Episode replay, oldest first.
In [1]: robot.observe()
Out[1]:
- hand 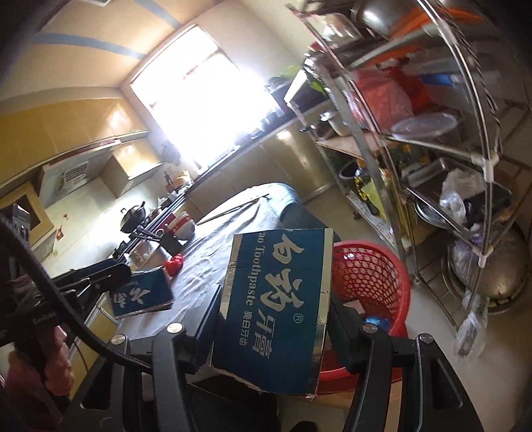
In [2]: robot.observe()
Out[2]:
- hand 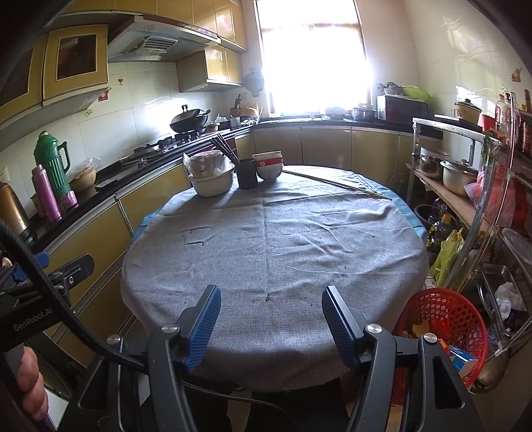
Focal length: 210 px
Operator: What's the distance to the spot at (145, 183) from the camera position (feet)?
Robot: around 2.4ft
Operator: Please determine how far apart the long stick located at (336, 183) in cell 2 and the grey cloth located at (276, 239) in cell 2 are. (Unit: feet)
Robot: around 1.2ft
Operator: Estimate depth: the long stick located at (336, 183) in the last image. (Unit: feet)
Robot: around 2.3ft
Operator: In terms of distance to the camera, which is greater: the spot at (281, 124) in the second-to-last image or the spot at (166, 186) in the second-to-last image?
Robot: the spot at (166, 186) in the second-to-last image
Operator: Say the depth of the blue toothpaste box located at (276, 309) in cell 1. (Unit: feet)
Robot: around 0.3ft
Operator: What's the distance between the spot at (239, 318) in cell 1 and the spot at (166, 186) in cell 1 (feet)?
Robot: around 8.6ft
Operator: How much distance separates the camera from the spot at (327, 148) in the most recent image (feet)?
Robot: around 5.1ft
